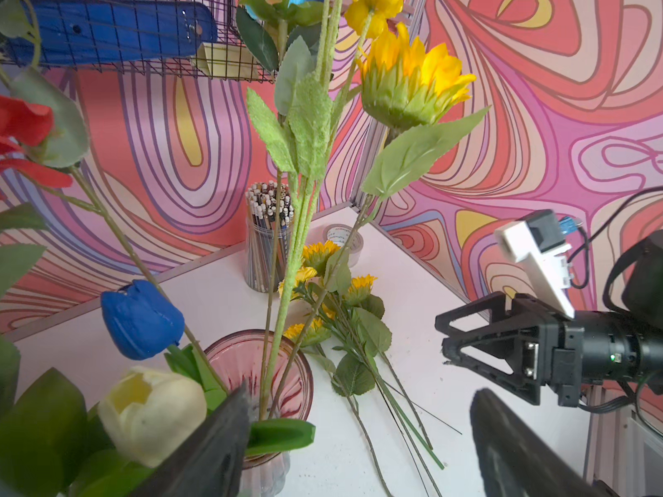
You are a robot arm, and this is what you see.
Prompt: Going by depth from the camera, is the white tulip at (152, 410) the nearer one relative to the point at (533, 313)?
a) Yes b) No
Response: a

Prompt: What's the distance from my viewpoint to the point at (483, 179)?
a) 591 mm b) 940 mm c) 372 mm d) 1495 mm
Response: a

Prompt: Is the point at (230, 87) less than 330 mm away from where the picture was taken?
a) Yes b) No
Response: b

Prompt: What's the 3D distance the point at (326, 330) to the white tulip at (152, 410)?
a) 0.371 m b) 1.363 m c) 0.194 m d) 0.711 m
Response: a

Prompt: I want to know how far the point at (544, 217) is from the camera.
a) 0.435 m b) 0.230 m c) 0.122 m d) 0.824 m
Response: b

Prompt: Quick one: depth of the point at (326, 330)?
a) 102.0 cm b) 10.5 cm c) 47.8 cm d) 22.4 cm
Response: c

